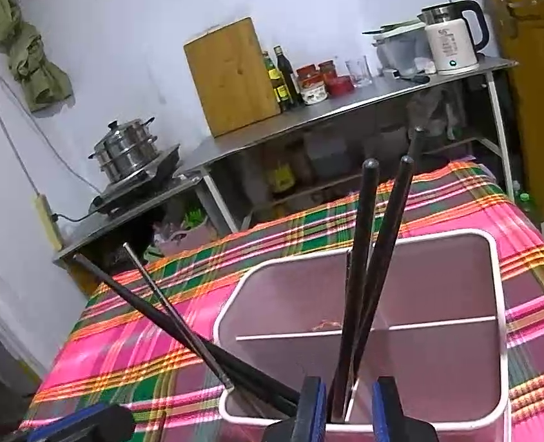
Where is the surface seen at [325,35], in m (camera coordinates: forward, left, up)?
(1.501, -0.184, 0.769)

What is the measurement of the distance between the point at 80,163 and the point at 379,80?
1.38 metres

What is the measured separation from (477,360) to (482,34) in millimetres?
1259

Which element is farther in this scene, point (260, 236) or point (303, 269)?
point (260, 236)

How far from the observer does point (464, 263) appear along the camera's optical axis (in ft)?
0.62

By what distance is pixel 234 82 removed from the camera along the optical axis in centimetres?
156.4

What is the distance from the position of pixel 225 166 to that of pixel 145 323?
3.385 feet

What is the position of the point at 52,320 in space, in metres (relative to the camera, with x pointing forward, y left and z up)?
(1.361, 0.881, -0.341)

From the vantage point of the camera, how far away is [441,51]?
1099mm

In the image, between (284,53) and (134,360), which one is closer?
(134,360)

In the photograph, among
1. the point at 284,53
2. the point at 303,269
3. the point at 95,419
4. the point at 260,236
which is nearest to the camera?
the point at 95,419

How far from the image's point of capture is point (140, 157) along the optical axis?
146.7 centimetres

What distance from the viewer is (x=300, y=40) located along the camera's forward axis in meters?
1.52

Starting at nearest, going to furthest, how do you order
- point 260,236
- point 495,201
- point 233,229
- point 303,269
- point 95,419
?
1. point 95,419
2. point 303,269
3. point 495,201
4. point 260,236
5. point 233,229

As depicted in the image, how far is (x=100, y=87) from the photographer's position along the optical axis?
5.400 feet

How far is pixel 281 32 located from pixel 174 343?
1.41m

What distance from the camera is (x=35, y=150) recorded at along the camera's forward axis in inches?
58.38

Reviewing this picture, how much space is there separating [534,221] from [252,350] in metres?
1.43

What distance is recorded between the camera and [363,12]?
4.737 ft

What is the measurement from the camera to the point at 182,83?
1.64 metres

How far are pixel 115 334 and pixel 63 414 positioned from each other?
0.15 metres

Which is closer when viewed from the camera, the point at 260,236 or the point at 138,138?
the point at 260,236

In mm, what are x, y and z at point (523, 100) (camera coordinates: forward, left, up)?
(1179, -864, 476)
